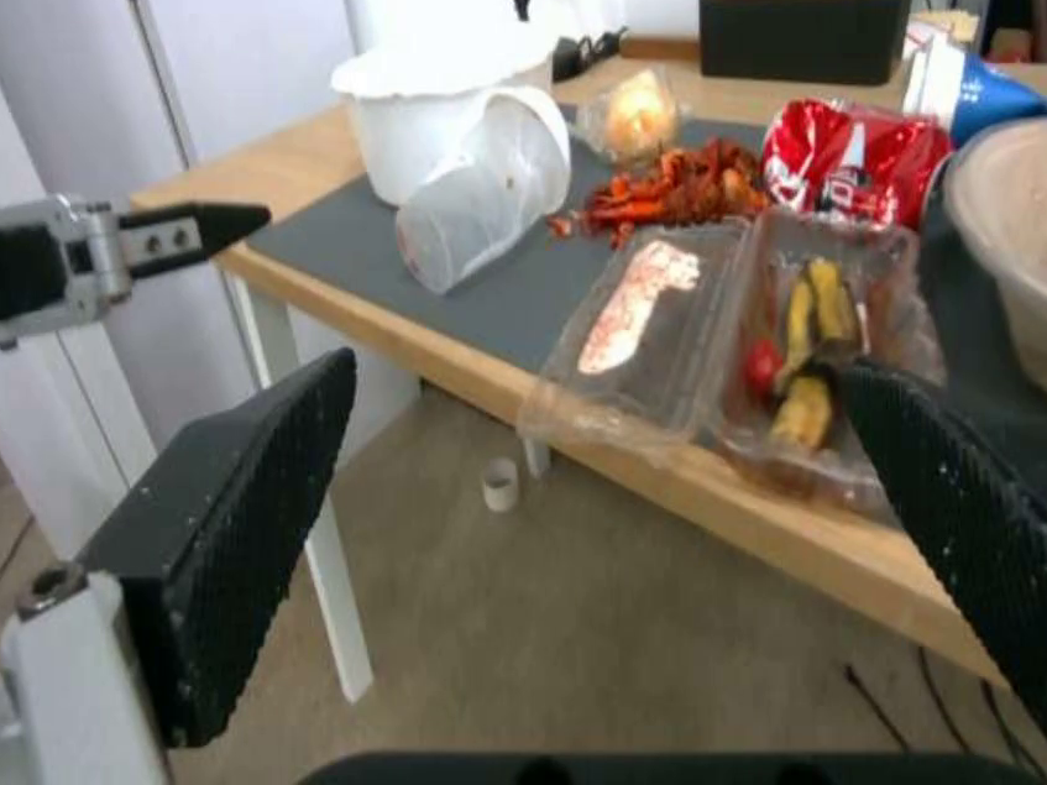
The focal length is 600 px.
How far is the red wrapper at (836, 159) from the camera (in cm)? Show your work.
Real size ≈ 12.4 cm
Endpoints: (764, 145), (931, 179)
Size in pixels = √((931 − 764)² + (179 − 145)²) = 170 px
Distance = focal length × real size ÷ size in pixels = 600 × 12.4 ÷ 170 = 43.8 cm
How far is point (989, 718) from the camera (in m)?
0.939
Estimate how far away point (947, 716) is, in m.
0.951
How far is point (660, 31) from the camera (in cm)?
89.3
